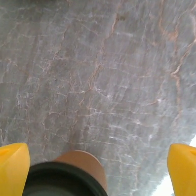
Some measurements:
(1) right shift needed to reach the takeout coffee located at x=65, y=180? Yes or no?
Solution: No.
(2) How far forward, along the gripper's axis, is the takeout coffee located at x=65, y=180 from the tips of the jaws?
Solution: Close to 0.027m.
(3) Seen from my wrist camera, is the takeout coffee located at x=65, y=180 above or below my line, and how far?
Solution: Moving 0.057m down aligns it.
